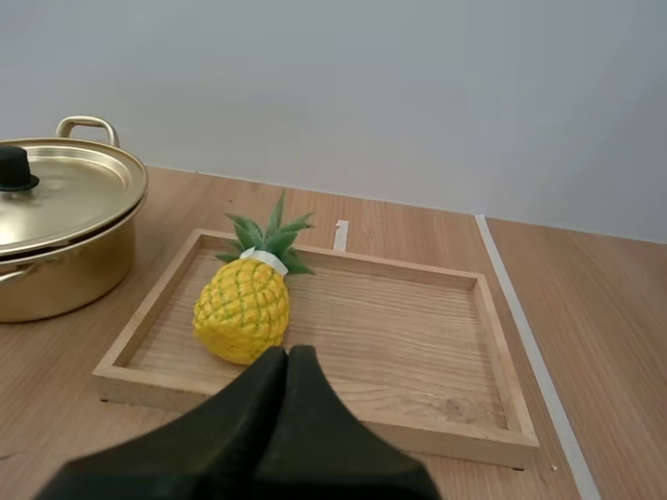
Query: Distance of the pineapple at (x=246, y=303) from the lens in cm?
Result: 23.8 cm.
Query: Distance of pixel (x=334, y=257) from the lens in cm?
Result: 35.6 cm.
Query: Distance of pixel (x=124, y=292) from the lens in cm?
Result: 32.0 cm.
Query: Distance of pixel (x=116, y=381) from the lens in cm?
Result: 23.4 cm.
